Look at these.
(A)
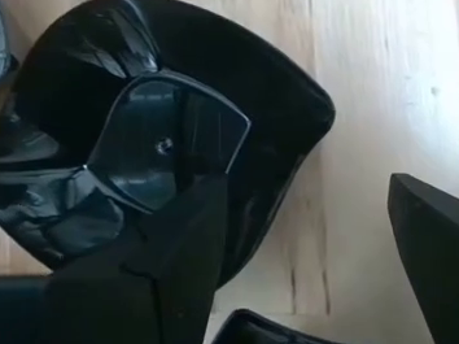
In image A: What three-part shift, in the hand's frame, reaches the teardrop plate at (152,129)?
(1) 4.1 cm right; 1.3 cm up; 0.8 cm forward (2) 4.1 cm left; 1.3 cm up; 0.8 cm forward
2
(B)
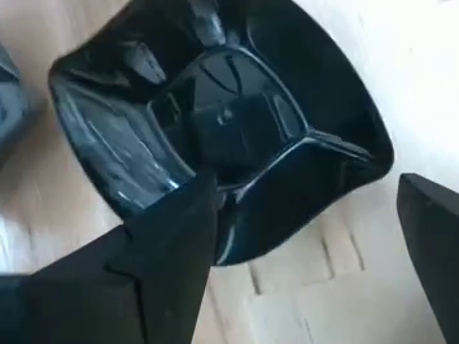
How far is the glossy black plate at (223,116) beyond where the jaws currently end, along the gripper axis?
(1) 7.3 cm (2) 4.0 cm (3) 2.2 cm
3
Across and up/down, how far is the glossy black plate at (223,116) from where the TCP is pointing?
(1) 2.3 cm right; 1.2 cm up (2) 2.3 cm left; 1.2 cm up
2
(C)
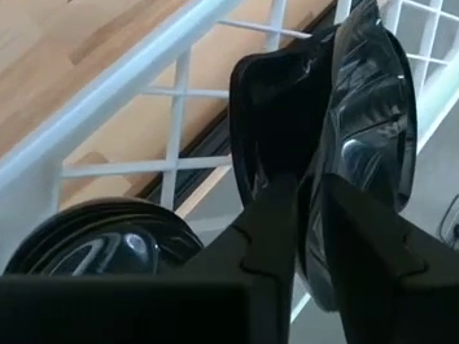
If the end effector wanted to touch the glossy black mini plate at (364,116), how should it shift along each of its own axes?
1.9 cm right; 1.2 cm up; 2.3 cm forward.
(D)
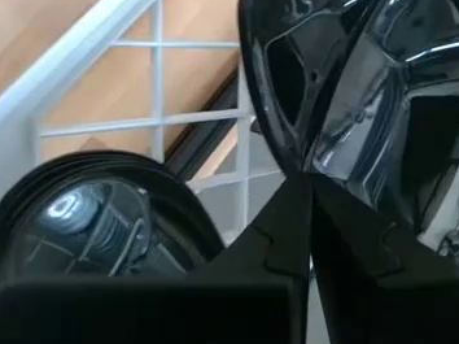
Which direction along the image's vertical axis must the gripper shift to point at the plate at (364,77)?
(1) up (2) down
1
